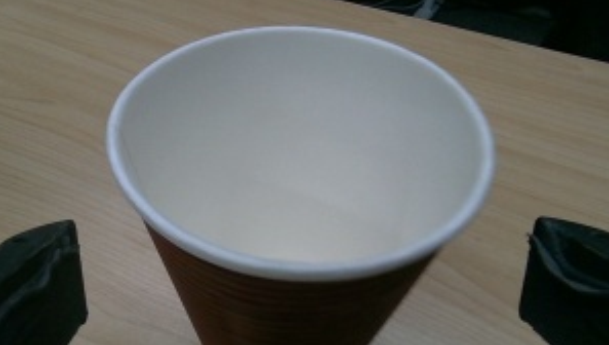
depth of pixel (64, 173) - 23.6cm.
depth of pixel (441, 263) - 21.5cm.
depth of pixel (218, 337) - 12.6cm.
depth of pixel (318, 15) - 39.6cm.
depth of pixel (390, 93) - 14.1cm.
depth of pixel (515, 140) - 28.8cm.
